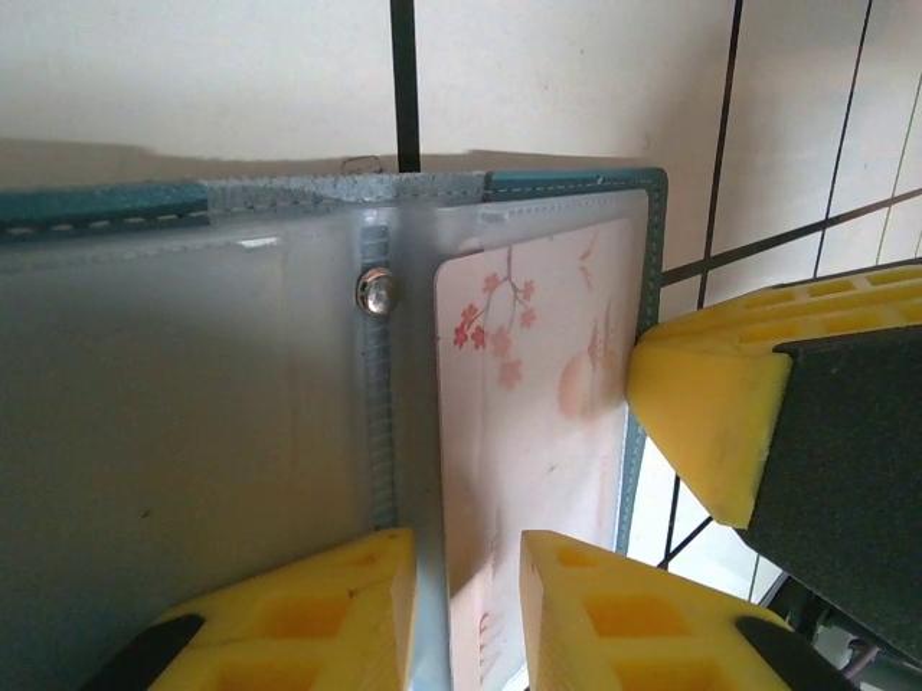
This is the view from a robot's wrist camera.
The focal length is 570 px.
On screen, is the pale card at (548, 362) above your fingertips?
Yep.

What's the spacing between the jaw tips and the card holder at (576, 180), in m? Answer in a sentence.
The card holder at (576, 180) is located 0.068 meters from the end effector's fingertips.

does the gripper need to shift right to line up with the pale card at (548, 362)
Yep

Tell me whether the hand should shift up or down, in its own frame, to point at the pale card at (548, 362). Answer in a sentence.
For pointing at the pale card at (548, 362), the required vertical shift in the gripper frame is up.

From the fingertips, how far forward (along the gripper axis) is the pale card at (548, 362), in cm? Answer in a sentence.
The forward offset of the pale card at (548, 362) from the gripper's fingertips along the gripper's pointing direction is 2.2 centimeters.

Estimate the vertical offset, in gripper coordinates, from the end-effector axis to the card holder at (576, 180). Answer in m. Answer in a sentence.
For the arm to point straight at the card holder at (576, 180), its up/down shift in the tool frame is 0.054 meters up.

